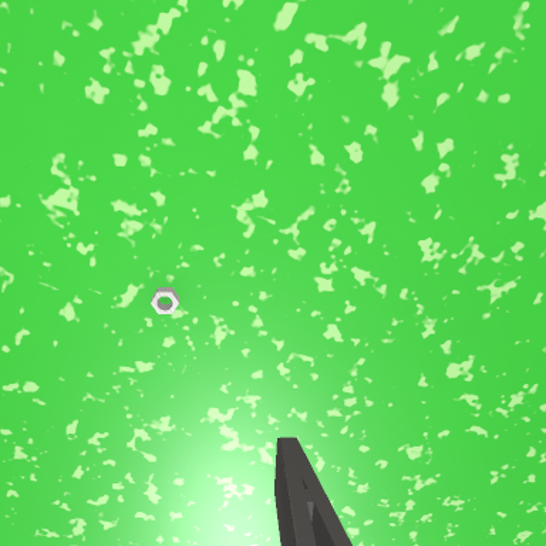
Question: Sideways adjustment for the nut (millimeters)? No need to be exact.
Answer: 3 mm right, approximately.

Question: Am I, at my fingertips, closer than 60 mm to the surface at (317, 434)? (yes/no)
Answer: No

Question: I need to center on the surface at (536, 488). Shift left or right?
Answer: Easy: right.

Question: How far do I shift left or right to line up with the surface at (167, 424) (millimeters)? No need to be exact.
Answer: 3 mm right, approximately.

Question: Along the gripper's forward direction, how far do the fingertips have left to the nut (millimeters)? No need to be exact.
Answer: Estimated 86 mm.

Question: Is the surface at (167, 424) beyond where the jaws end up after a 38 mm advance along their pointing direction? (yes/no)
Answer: Yes

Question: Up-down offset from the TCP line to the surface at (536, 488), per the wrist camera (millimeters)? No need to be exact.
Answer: Should be 106 mm down.

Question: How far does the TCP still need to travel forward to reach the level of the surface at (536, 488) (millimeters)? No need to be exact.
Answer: Approximately 88 mm.

